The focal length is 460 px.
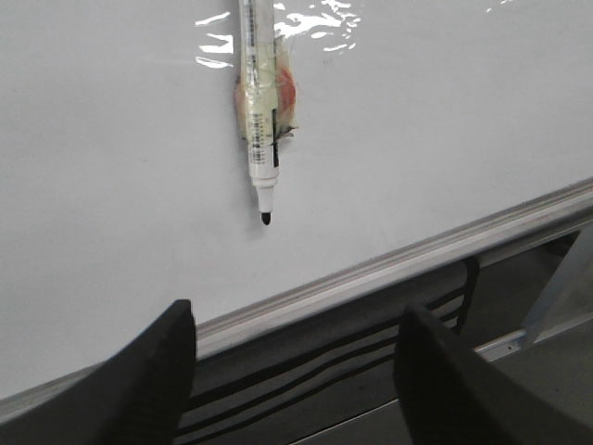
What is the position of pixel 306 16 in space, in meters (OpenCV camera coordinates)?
(0.005, -0.094, 0.230)

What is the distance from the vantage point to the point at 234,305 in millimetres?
259

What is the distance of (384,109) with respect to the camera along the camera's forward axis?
250mm

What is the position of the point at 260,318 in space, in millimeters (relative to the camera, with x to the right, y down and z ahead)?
(-21, 65, 261)

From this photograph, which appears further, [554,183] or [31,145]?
[554,183]

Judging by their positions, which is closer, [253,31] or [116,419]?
[116,419]

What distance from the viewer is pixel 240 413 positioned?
42.2cm

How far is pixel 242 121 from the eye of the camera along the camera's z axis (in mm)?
224

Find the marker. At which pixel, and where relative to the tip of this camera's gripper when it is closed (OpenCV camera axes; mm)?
[258, 111], offset (-18, -76, 99)

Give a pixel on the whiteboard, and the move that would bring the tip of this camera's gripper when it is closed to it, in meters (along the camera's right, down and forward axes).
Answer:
(445,139), offset (0.085, -0.070, 0.146)

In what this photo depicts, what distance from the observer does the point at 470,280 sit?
1.330ft

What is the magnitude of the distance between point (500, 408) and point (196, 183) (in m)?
0.191

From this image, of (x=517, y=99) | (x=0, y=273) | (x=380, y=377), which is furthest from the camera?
(x=380, y=377)

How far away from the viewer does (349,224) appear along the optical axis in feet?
0.863

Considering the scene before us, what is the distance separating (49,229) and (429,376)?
202mm

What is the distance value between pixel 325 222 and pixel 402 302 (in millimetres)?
166

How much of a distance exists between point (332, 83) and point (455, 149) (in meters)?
0.084

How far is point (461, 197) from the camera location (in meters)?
0.275

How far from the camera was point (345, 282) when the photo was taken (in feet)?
0.884
